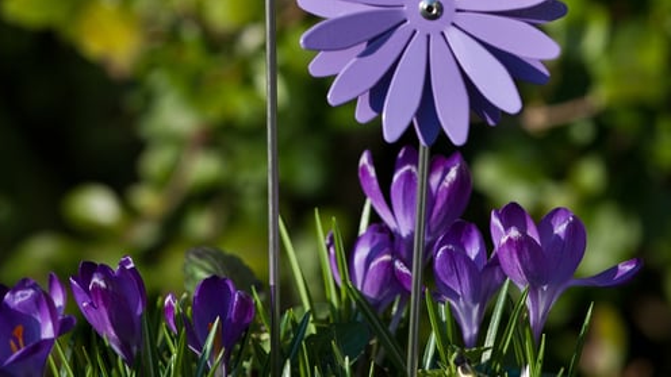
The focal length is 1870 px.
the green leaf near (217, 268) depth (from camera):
80.8 centimeters
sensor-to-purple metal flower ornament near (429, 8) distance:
67.1 centimeters
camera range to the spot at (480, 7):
67.2 centimeters
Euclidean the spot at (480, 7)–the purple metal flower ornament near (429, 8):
1.9 centimeters
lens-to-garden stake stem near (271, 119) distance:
69.8 centimeters
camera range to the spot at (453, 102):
66.3 centimeters
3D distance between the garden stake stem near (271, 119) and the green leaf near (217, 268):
13.4 centimeters
